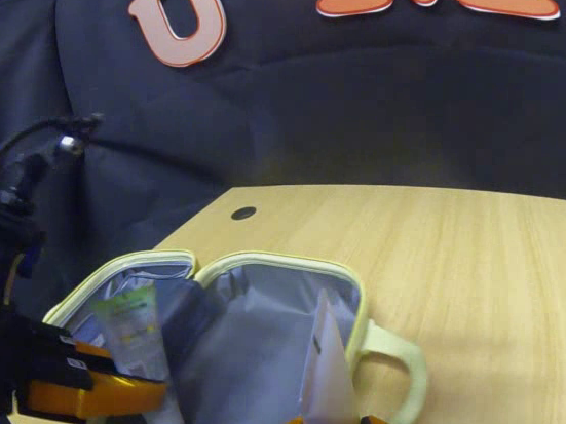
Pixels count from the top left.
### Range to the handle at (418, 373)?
22.1 cm

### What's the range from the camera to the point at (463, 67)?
39.9 cm

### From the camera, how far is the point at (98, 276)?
45.3 cm

